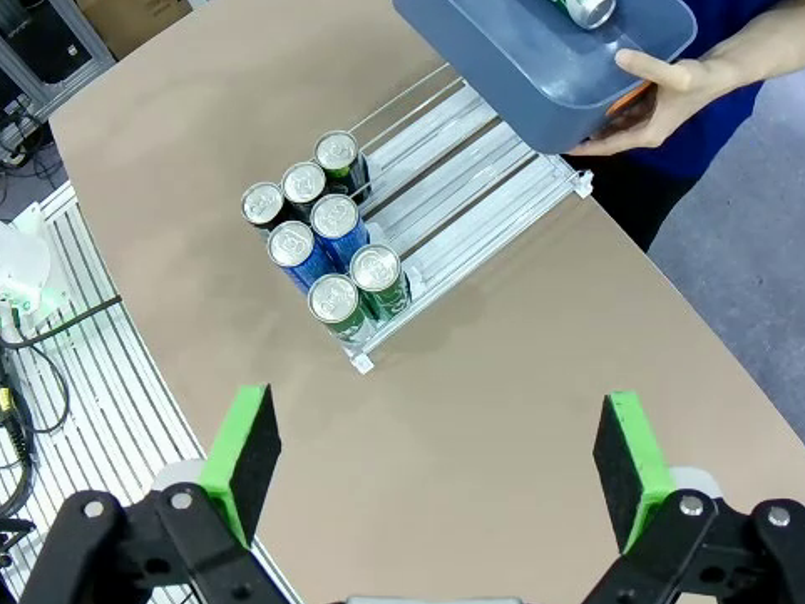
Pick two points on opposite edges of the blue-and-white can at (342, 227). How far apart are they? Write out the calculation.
True size ≈ 4.8 cm
Edges: (321, 242), (359, 217)
Size in the image = √((359 − 321)² + (242 − 217)²) = 45 px
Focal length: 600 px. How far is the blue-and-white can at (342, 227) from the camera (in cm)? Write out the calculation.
Distance from the camera = focal length × true size ÷ size in the image = 600 × 4.8 ÷ 45 = 64.0 cm
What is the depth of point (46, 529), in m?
0.769
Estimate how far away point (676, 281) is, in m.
1.653
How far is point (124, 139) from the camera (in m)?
0.869
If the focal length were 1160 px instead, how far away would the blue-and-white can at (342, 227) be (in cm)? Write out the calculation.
Distance from the camera = focal length × true size ÷ size in the image = 1160 × 4.8 ÷ 45 = 123.7 cm
